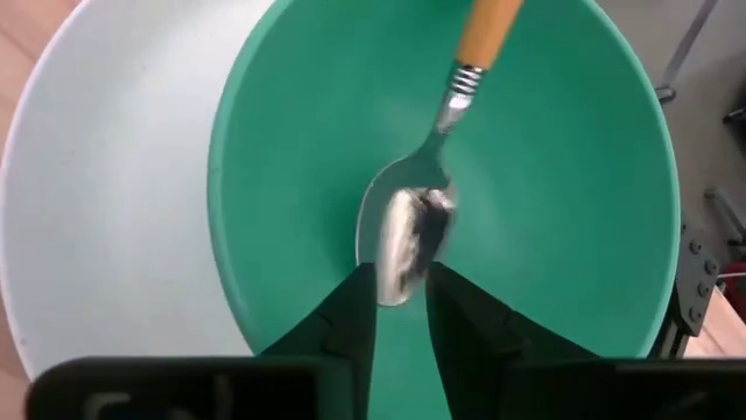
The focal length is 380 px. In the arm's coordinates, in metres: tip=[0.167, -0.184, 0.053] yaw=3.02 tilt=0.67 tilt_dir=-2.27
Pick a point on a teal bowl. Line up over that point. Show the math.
Teal bowl: pixel (291, 152)
Where the gripper would land: (400, 277)
Error right in the picture ≈ -0.030 m
Error up in the picture ≈ 0.040 m
Picture right, in the arm's axes = (cos(yaw), sin(yaw)) = (cos(3.02), sin(3.02)) = (-0.993, 0.121)
Picture up, in the arm's axes = (-sin(yaw), cos(yaw)) = (-0.121, -0.993)
Move = error right × picture right + error up × picture up = -0.030 × (-0.993, 0.121) + 0.040 × (-0.121, -0.993) = (0.025, -0.043) m
New position = tip + move = (0.167, -0.184) + (0.025, -0.043) = (0.192, -0.227) m
Distance to move = √(0.025² + (-0.043)²) = 0.050 m
Lined up to begin with (within 0.02 m)? 0.050 ≥ 0.02, so no
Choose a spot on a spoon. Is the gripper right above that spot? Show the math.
Spoon: pixel (410, 233)
Where the gripper would land: (400, 277)
Error right in the picture ≈ 0.002 m
Error up in the picture ≈ 0.012 m
Picture right, in the arm's axes = (cos(yaw), sin(yaw)) = (cos(3.02), sin(3.02)) = (-0.993, 0.121)
Picture up, in the arm's axes = (-sin(yaw), cos(yaw)) = (-0.121, -0.993)
Move = error right × picture right + error up × picture up = 0.002 × (-0.993, 0.121) + 0.012 × (-0.121, -0.993) = (-0.003, -0.012) m
New position = tip + move = (0.167, -0.184) + (-0.003, -0.012) = (0.164, -0.196) m
Distance to move = √((-0.003)² + (-0.012)²) = 0.012 m
Lined up (within 0.02 m)? 0.012 < 0.02, so yes
